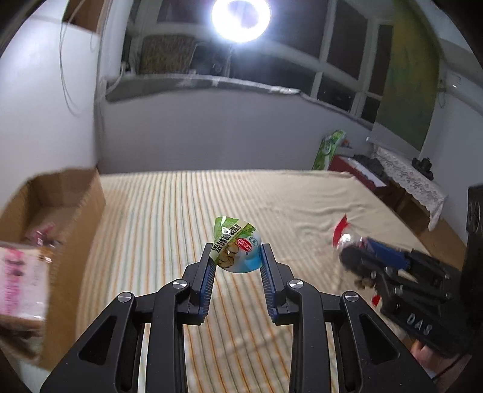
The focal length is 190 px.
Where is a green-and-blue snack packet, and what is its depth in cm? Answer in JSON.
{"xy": [237, 249], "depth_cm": 9.3}
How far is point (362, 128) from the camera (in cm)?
92.9
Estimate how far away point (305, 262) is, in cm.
21.9
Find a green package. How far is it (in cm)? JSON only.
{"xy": [327, 149], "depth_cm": 88.9}
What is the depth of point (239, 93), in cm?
64.6
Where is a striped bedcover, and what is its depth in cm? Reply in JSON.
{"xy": [169, 218], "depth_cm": 24.2}
